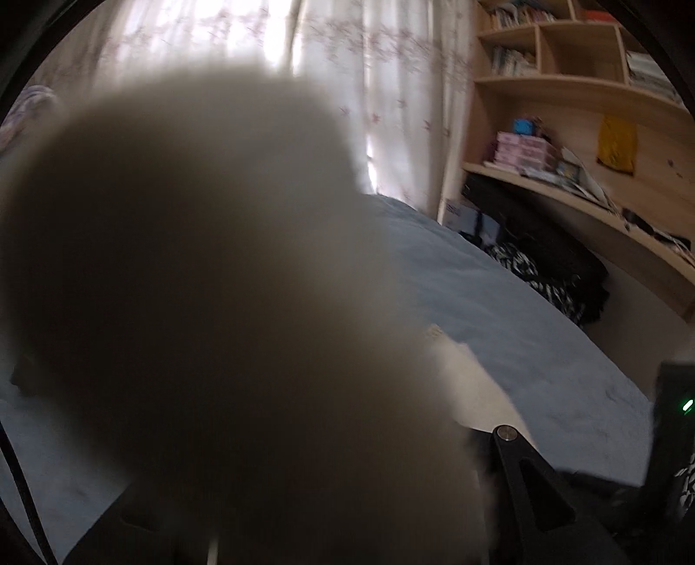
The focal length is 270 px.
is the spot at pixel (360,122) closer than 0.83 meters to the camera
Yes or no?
no

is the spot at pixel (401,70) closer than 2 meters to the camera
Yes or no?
yes

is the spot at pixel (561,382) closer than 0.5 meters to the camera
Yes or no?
yes

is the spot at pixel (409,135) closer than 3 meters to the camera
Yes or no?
yes

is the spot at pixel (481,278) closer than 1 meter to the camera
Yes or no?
yes

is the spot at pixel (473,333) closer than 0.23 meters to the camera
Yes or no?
no

